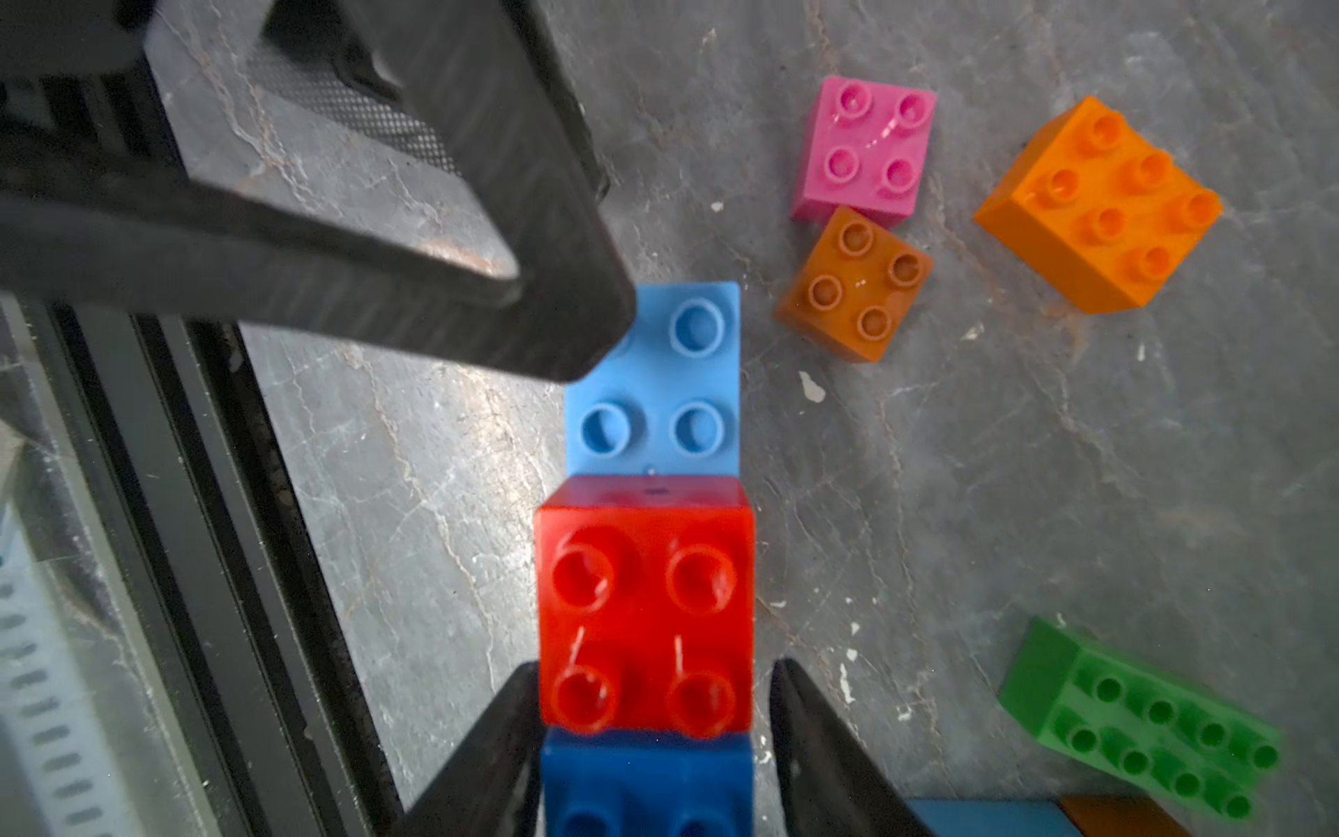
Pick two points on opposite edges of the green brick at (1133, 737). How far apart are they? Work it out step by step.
True size ~ 3.1 cm
Opposite edges: (1115, 776), (1162, 675)
Apparent size = sqrt((1162 - 1115)**2 + (776 - 675)**2) = 111 px
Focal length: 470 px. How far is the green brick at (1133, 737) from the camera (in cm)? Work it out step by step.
Distance from the camera = focal length * true size / apparent size = 470 * 3.1 / 111 = 13.1 cm
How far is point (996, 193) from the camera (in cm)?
14.5
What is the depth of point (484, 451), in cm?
16.6
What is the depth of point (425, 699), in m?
0.17
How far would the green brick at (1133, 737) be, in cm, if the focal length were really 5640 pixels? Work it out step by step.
Distance from the camera = focal length * true size / apparent size = 5640 * 3.1 / 111 = 157.5 cm
